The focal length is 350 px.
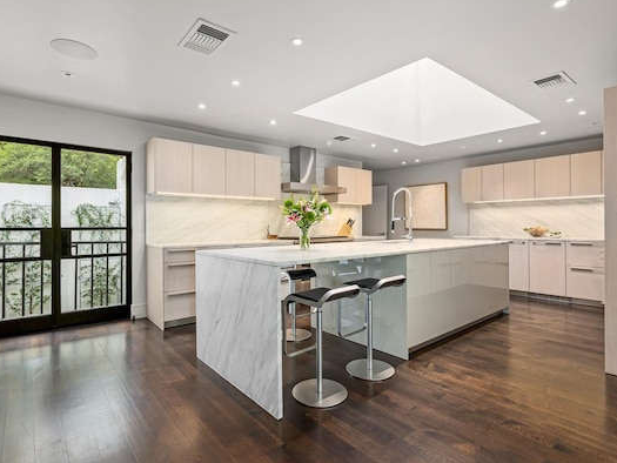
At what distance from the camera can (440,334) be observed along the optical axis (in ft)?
11.2

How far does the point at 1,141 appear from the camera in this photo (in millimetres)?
3441

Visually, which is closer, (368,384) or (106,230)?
(368,384)

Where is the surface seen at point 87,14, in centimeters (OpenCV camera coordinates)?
(-142, -139, 211)

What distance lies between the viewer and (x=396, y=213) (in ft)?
27.1

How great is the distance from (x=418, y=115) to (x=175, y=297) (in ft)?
15.2

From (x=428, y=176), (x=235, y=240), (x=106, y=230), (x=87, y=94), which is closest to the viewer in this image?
(x=87, y=94)

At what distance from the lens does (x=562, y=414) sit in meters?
2.17

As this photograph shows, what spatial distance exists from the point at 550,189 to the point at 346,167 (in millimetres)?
3289

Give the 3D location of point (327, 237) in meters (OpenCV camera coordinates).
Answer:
(0.31, 0.11, 6.11)

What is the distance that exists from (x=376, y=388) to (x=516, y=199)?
5008mm

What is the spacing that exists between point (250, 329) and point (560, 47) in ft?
10.3

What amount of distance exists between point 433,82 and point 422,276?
3.57 metres

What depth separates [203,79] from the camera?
3.15 m

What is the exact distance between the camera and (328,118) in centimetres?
462

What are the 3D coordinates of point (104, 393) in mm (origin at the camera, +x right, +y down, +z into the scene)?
(-1407, 1108, 2310)

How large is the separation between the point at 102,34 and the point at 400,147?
487 cm

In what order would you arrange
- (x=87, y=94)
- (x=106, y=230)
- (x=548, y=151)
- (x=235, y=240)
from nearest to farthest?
(x=87, y=94) → (x=106, y=230) → (x=235, y=240) → (x=548, y=151)

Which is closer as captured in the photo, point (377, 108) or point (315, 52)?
point (315, 52)

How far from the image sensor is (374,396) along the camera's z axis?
92.7 inches

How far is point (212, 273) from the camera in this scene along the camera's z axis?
2702mm

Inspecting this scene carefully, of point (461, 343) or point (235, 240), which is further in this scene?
point (235, 240)

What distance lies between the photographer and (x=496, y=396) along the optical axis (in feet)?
7.83
